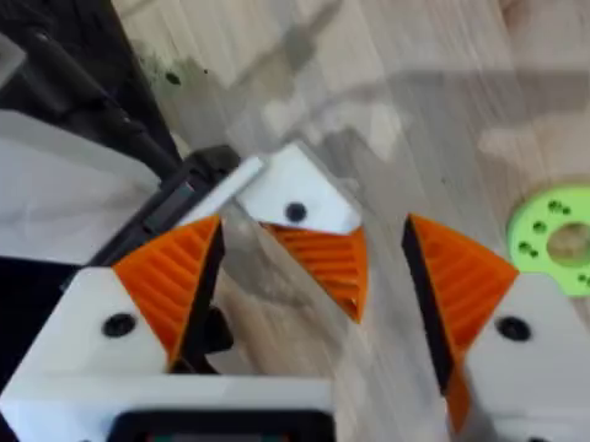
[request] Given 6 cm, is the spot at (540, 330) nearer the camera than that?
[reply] No.
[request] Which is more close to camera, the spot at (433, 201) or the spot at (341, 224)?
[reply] spot at (341, 224)
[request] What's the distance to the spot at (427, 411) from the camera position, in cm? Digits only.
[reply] 42.9
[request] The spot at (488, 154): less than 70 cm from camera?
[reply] Yes.
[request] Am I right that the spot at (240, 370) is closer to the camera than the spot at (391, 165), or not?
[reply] No.
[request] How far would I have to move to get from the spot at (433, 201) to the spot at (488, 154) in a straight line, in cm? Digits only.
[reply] 5.7
